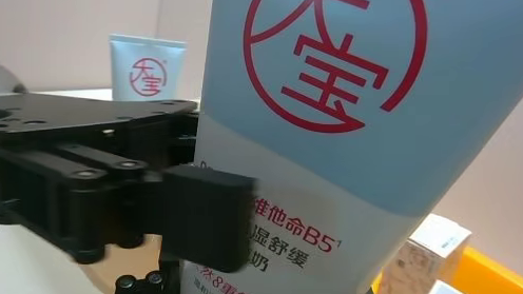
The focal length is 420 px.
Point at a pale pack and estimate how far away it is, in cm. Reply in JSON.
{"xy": [378, 41], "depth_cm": 7.4}
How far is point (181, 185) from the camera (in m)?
0.090
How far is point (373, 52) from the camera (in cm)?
7.5
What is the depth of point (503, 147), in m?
0.399
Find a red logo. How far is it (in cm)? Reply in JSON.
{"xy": [316, 101], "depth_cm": 8.3}
